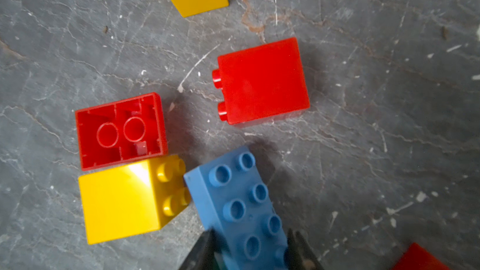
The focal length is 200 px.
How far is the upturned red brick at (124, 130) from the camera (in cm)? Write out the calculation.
Actual span ≈ 4.9 cm
Opposite edges: (78, 140), (163, 122)
Span in pixels = √((163 - 78)² + (140 - 122)²) = 87 px
Depth = focal length · actual span / span in pixels = 200 · 4.9 / 87 = 11.3 cm
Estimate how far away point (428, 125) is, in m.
0.112
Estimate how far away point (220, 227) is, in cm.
8.7
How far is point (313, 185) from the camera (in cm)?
11.7
